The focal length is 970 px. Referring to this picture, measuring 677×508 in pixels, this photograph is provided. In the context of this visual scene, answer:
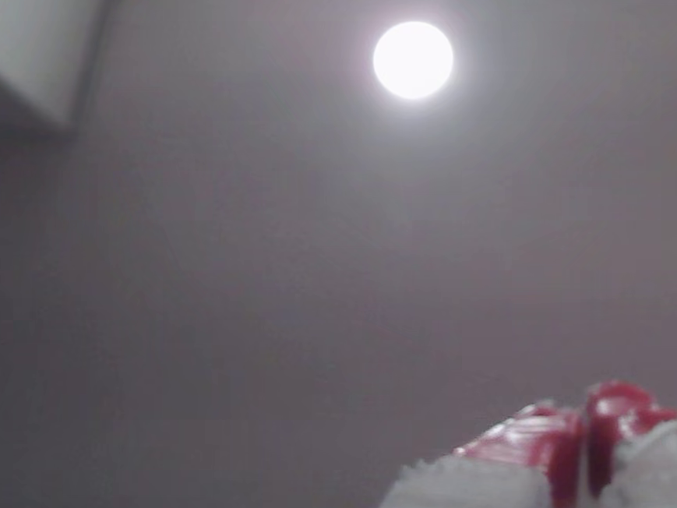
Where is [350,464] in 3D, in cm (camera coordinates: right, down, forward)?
(0.7, 19.2, 86.0)

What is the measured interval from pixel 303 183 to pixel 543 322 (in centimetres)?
25.7

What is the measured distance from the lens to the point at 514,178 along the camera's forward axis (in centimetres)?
88.5

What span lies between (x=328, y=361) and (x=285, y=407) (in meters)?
0.06

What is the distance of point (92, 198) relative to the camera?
924 mm

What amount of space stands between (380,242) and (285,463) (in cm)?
22.4

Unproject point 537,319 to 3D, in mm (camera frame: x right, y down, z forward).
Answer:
(180, 60, 863)

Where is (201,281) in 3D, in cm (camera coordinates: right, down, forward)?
(-13.1, 2.7, 90.0)

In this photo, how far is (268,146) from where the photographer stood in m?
0.91

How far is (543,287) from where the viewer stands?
86.7cm

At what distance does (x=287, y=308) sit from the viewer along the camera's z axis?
88.8 centimetres

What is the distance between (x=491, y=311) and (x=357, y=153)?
193 millimetres

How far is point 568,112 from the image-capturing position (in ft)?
2.92

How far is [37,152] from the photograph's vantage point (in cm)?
94.0

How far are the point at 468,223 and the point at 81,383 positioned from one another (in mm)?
409

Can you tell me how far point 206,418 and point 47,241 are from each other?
242 millimetres

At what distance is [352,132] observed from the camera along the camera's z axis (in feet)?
2.97

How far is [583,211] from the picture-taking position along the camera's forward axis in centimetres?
87.4
